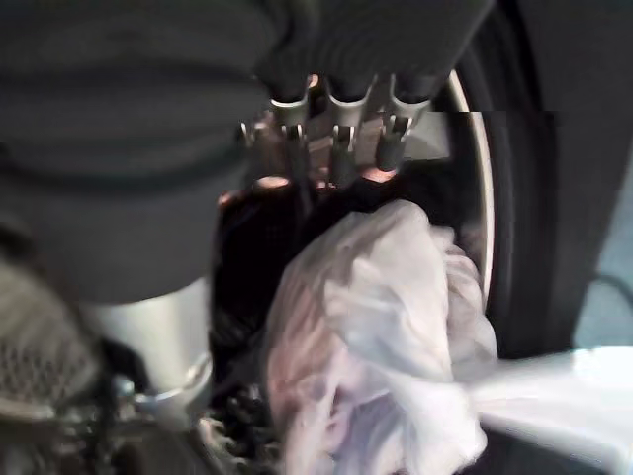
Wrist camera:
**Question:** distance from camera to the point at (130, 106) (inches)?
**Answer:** 2 inches.

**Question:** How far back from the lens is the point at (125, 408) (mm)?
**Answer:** 158 millimetres.

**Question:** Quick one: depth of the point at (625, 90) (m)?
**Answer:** 0.15 metres.

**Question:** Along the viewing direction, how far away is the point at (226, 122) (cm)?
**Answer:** 6 centimetres.

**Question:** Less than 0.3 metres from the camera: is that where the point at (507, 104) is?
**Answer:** Yes.

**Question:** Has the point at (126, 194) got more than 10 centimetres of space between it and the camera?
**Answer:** No.

